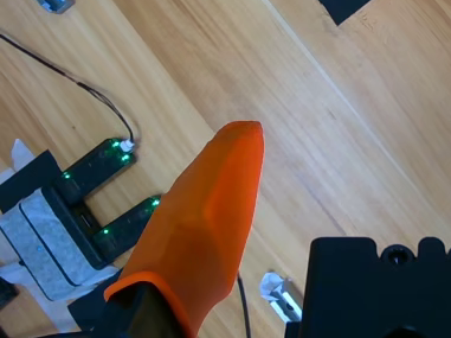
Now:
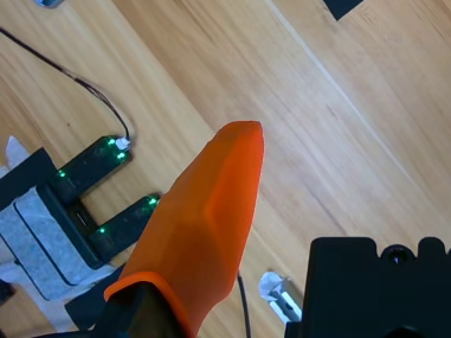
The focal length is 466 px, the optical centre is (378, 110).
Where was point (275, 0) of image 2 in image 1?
[277, 6]
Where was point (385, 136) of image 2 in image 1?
[384, 139]
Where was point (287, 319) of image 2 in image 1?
[287, 319]
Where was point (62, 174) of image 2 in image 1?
[66, 176]
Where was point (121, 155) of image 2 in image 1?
[125, 157]
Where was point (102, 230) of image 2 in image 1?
[105, 231]
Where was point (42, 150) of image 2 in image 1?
[47, 152]
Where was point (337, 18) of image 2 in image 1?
[338, 23]
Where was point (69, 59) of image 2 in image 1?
[74, 64]
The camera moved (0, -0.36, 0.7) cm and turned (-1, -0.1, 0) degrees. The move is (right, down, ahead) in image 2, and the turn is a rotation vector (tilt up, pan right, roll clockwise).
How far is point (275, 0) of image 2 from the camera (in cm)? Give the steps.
Same point in image 1: (277, 6)
Lens distortion: small
Without the rotation = (277, 6) rotated by (1, 0.1, 0) degrees = (277, -3)
Shift in y = -3 - 0 = -3 px, too small to triangulate
Estimated depth ≈ 32.9 cm
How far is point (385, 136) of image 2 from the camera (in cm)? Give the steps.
Same point in image 1: (384, 139)
Lens distortion: small
Without the rotation = (384, 139) rotated by (1, 0.1, 0) degrees = (385, 131)
Shift in y = 131 - 136 = -5 px, too small to triangulate
Estimated depth ≈ 32.8 cm
